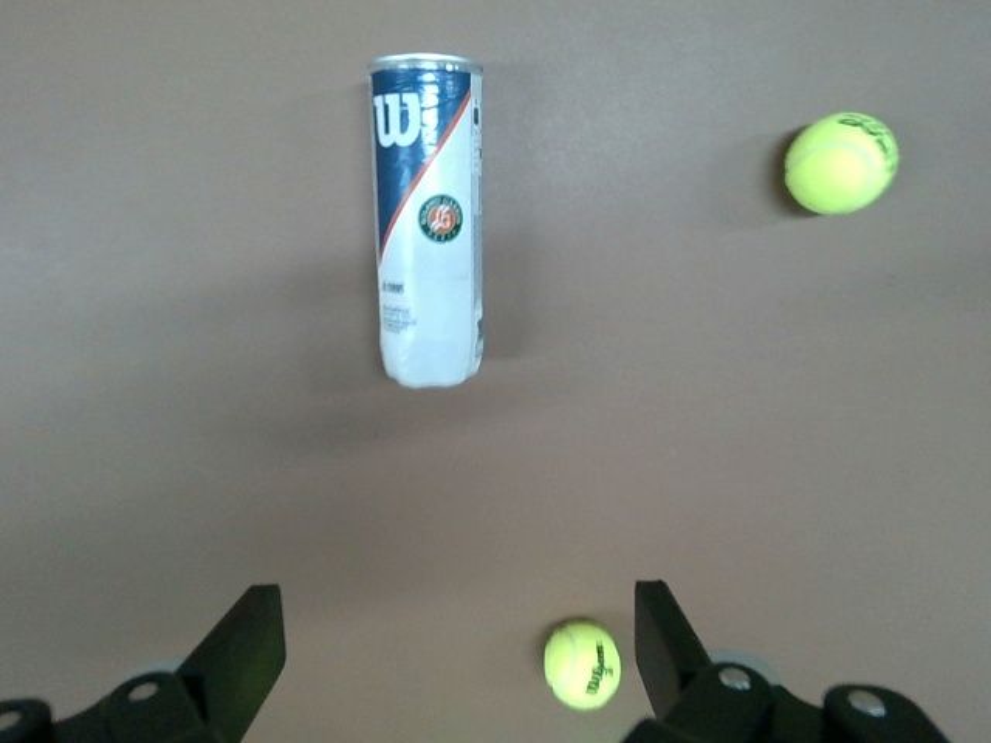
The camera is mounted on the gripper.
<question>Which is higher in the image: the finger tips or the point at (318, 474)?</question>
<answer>The point at (318, 474) is higher in the image.</answer>
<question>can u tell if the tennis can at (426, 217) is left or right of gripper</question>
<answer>Pretty sure it's left.</answer>
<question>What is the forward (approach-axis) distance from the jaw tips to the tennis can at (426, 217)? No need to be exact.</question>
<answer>I'd say 9 in.</answer>
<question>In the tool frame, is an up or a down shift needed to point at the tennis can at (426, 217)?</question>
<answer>It's up.</answer>
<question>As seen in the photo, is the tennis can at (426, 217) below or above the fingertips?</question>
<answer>In the photo, the tennis can at (426, 217) is above the fingertips.</answer>
